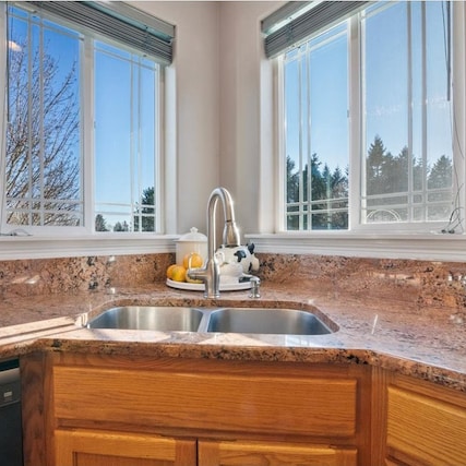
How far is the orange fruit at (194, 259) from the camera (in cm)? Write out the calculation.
Edge pixels: (182, 262), (204, 262)
True span ≈ 10.4 cm
Apparent span = 204 - 182 = 22 px
Focal length ≈ 330 px
Distance from the camera = focal length × true span / apparent span = 330 × 10.4 / 22 = 156.0 cm
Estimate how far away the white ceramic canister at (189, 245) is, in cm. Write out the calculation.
Edge pixels: (196, 227), (177, 263)
True span ≈ 20.9 cm
Apparent span = √((196 - 177)² + (263 - 227)²) = 41 px
Distance from the camera = focal length × true span / apparent span = 330 × 20.9 / 41 = 168.2 cm
